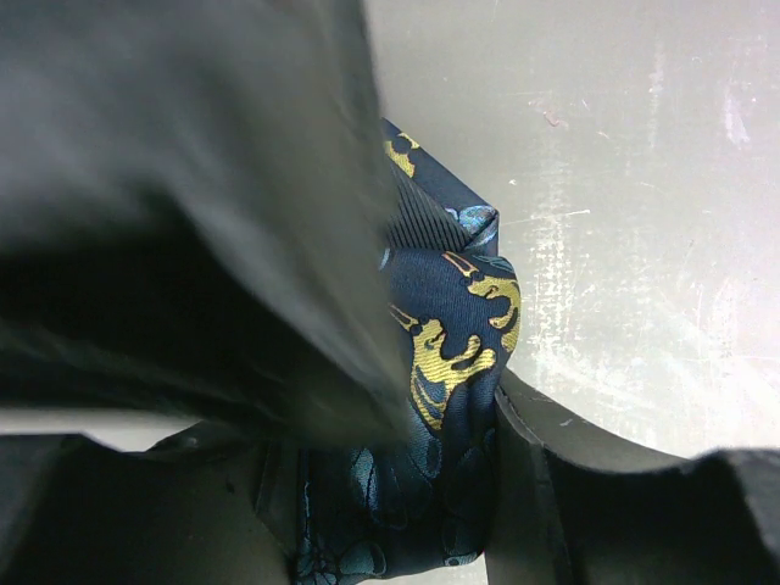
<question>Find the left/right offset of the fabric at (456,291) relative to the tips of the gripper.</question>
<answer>Right: 13 mm</answer>
